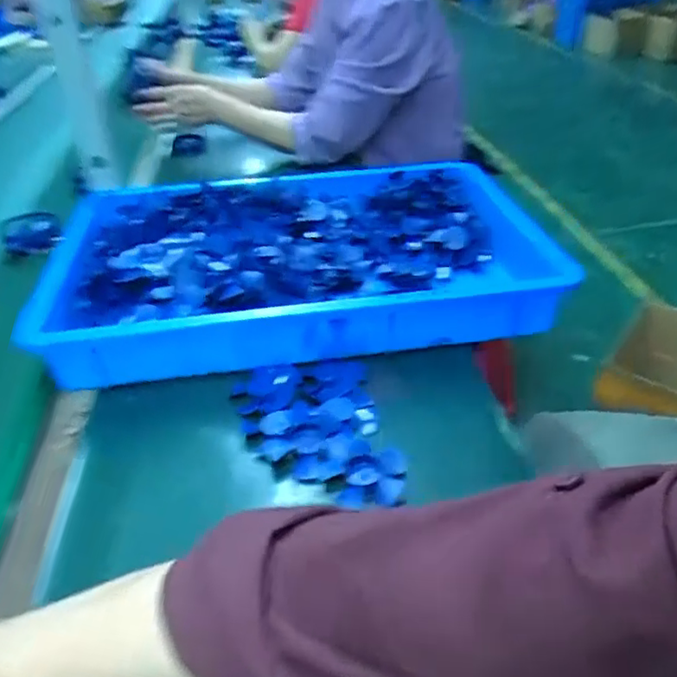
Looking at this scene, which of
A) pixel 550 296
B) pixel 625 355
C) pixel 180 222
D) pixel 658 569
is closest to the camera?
pixel 658 569

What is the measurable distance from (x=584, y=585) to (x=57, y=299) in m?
0.632

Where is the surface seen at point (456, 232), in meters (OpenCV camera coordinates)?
(0.152, -0.137, 0.775)

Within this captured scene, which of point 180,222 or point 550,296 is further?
point 180,222

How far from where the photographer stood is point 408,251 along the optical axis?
808mm

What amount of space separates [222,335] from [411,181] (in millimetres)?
404

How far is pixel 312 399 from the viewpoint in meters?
0.583

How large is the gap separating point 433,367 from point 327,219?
0.270 metres

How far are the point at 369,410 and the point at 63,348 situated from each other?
29.5 cm

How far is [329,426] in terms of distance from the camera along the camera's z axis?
55.5 centimetres

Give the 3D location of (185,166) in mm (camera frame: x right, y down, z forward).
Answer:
(-332, -374, 1298)

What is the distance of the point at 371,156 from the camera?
123.5cm

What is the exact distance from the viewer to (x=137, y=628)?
0.329 meters

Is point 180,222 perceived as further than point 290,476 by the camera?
Yes

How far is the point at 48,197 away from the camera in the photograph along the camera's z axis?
939 millimetres

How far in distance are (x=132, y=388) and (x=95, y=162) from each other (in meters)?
0.426

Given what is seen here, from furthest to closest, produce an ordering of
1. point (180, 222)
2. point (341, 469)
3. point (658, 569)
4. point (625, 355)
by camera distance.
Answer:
point (625, 355) → point (180, 222) → point (341, 469) → point (658, 569)

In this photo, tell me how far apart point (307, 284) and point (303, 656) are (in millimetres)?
508

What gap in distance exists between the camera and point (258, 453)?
54.2cm

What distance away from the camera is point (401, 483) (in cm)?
50.0

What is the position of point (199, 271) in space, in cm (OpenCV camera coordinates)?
(-16.7, -8.0, 71.9)

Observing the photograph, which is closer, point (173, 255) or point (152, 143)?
point (173, 255)

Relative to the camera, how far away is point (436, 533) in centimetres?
26.1
